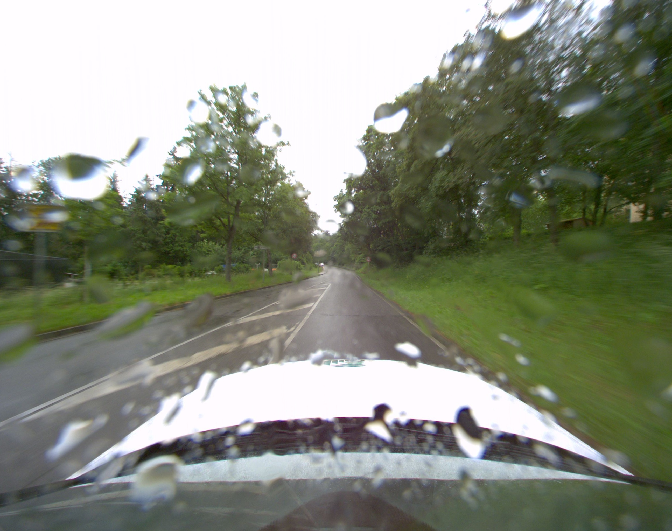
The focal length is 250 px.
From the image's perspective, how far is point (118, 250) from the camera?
45043 millimetres

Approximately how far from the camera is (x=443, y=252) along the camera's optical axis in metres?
17.9

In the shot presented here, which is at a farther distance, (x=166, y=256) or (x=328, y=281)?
(x=166, y=256)

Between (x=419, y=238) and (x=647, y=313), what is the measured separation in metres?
26.4

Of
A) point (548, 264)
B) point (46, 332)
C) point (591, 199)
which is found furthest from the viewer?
point (591, 199)

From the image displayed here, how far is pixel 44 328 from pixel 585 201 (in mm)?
34279

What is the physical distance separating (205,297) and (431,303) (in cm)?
969

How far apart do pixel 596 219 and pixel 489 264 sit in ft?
84.2

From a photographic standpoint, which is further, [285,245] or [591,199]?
[285,245]

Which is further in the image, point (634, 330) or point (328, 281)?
point (328, 281)

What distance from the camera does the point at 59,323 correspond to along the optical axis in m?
6.00

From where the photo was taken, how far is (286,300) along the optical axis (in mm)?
11206

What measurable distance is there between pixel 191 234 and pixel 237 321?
5712 cm

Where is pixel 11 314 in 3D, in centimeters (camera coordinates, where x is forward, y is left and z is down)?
(614, 805, 121)

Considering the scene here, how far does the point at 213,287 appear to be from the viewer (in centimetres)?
1439

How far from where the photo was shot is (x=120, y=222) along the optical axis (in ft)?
29.4

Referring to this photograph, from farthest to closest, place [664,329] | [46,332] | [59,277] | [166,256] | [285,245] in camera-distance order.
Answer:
[166,256] > [285,245] > [59,277] > [46,332] > [664,329]

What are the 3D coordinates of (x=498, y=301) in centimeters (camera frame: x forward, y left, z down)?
(735, -460, 108)

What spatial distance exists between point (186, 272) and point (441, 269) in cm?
2047

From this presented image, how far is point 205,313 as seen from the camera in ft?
27.8

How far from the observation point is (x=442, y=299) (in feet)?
30.9

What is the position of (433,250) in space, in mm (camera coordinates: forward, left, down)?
(18419, -6817, -1015)

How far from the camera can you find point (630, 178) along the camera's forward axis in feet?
25.8
